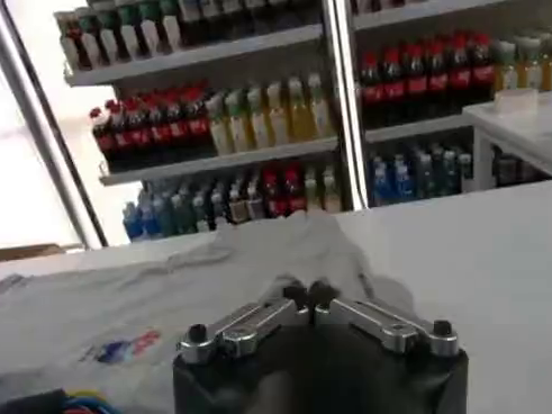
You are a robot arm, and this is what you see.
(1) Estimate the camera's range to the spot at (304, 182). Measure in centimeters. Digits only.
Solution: 139.9
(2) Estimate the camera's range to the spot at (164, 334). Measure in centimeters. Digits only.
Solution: 40.3
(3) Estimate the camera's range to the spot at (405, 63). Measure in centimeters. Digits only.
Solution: 120.4
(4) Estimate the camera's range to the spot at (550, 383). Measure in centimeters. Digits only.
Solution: 25.9
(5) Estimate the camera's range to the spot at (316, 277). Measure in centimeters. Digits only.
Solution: 43.6
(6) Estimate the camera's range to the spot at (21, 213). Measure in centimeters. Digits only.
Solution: 232.6
